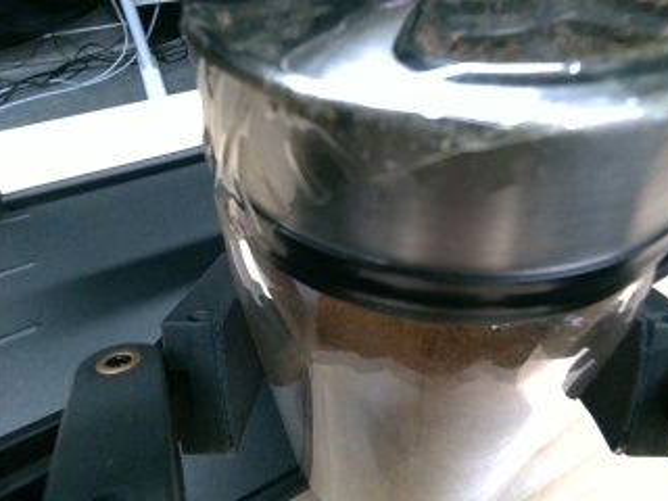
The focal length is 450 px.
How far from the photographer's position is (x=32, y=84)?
196.4cm

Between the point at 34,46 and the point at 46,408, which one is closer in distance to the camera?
the point at 46,408

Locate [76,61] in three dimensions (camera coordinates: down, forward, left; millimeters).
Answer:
(-801, 2004, 1086)

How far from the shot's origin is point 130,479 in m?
0.049

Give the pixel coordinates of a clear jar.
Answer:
(451, 209)

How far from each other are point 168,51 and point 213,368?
2.340 meters

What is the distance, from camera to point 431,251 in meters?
0.050

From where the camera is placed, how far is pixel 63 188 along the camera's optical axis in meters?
0.252

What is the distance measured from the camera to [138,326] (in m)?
0.189

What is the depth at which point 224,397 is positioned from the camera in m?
0.075

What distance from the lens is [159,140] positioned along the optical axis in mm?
324

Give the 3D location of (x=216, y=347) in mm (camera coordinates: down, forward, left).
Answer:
(15, 73, 18)

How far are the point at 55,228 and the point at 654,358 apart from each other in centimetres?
25.3

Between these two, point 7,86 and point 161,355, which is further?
point 7,86

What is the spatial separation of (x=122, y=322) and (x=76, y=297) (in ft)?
0.092

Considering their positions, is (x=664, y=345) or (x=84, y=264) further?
(x=84, y=264)

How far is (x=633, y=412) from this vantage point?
0.070 m

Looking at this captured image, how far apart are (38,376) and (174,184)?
118 millimetres
